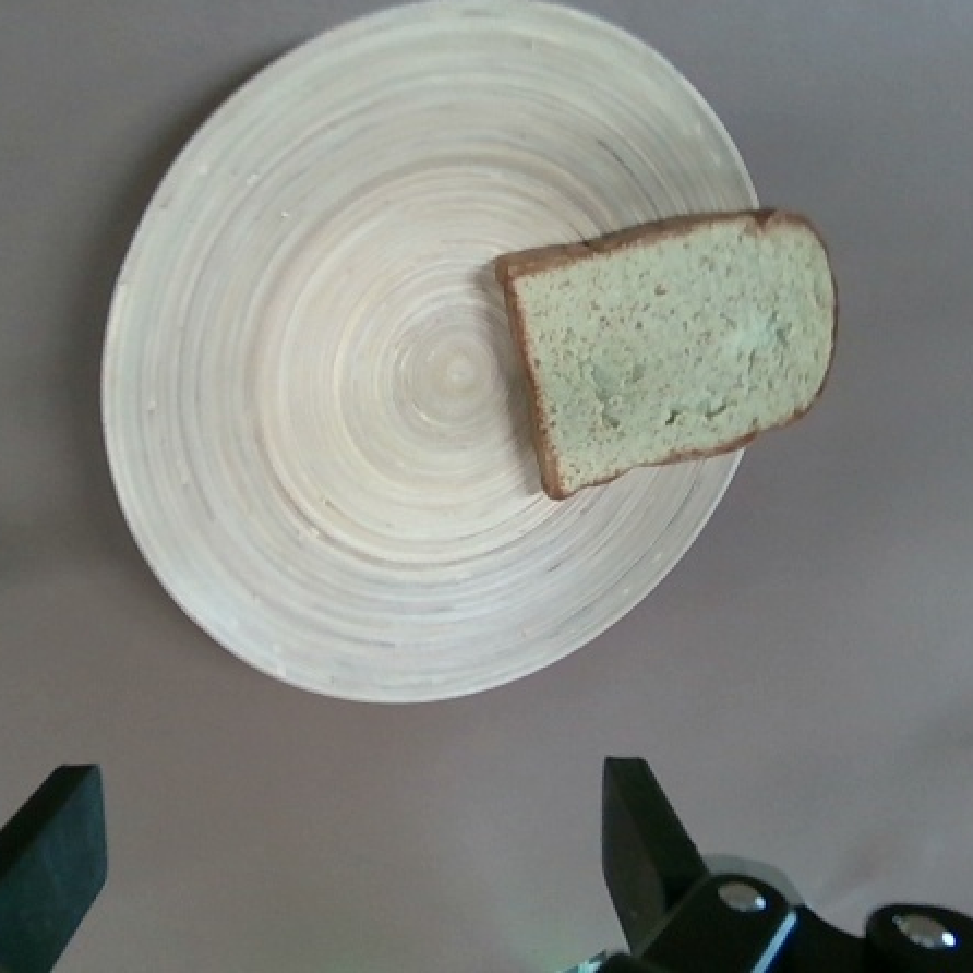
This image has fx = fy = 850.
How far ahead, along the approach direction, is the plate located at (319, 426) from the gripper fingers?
About 0.21 m
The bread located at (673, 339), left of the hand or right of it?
Right
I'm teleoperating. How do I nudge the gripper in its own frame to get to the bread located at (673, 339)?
Right by 0.13 m / up by 0.10 m / forward by 0.22 m
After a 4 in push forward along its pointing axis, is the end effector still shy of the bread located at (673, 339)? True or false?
True
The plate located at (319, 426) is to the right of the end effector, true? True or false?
False
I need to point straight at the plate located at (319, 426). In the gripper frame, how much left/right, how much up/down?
Left by 0.03 m / up by 0.06 m
